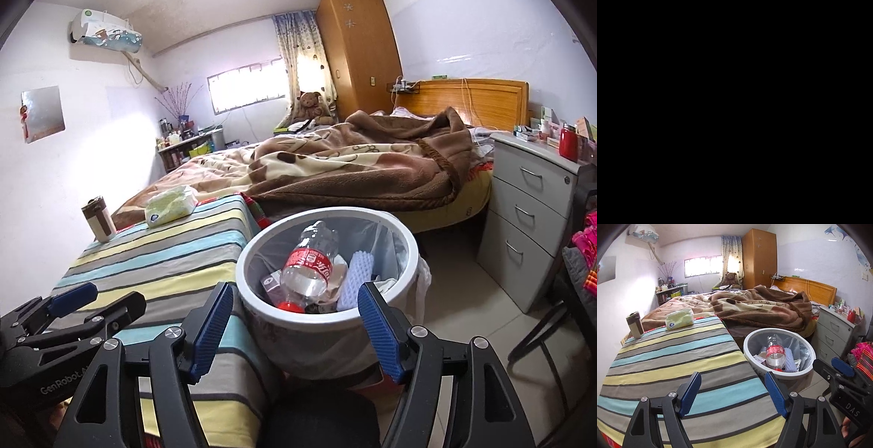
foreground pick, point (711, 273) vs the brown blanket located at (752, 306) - the brown blanket located at (752, 306)
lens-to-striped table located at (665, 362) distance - 26.4 centimetres
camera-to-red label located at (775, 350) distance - 28.0 centimetres
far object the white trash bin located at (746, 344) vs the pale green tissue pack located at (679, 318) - the pale green tissue pack
